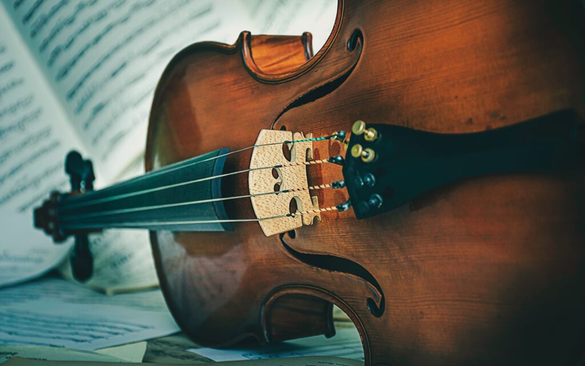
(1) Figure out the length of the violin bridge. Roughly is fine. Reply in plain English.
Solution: The longest side of the violin bridge is approximately 4 cm.
